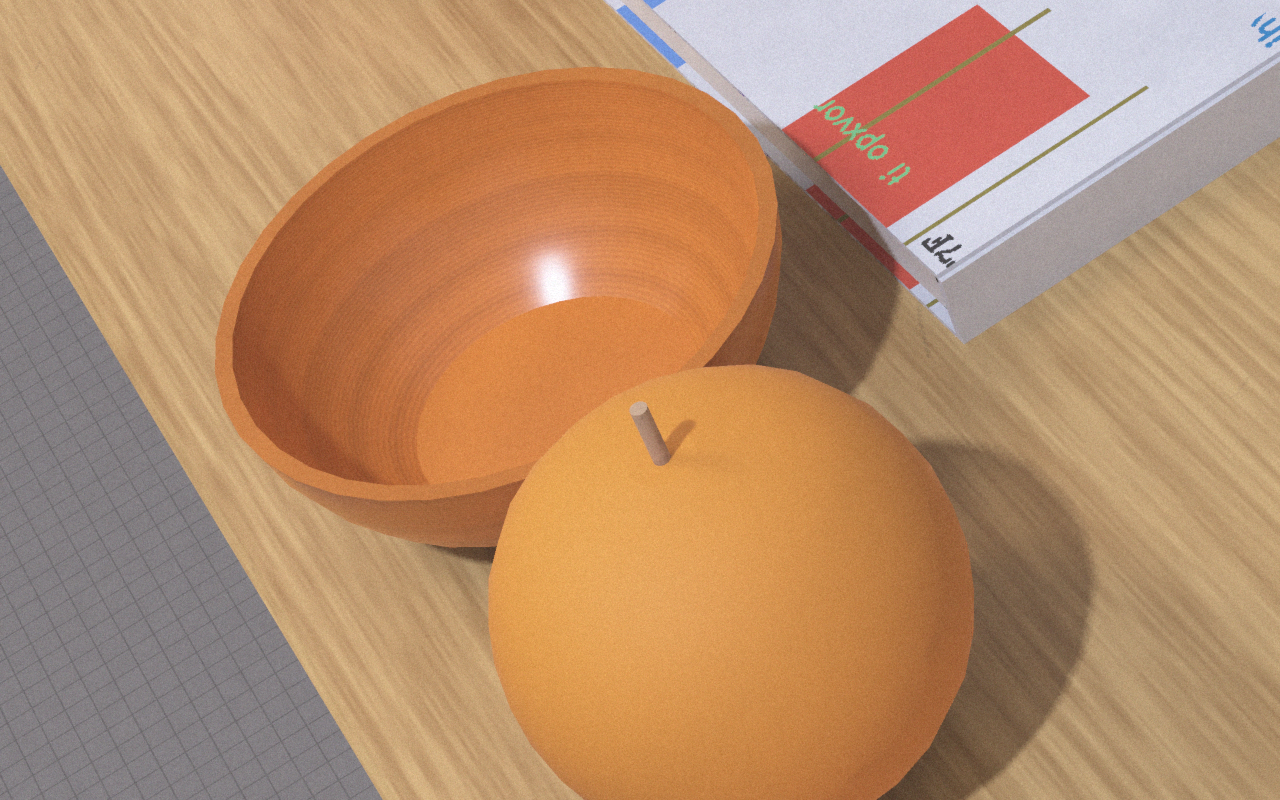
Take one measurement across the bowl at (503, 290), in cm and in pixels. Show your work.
Real size ≈ 9.3 cm
Edge pixels: (263, 458), (743, 123)
Size in the image = √((743 - 263)² + (458 - 123)²) = 585 px
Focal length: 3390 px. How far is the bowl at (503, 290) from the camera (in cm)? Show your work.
Distance = focal length × real size / size in the image = 3390 × 9.3 / 585 = 53.9 cm
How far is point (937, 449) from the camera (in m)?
0.53
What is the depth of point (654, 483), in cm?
45.1
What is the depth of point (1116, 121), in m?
0.54
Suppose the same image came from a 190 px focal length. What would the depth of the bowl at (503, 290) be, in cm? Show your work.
Distance = focal length × real size / size in the image = 190 × 9.3 / 585 = 3.0 cm
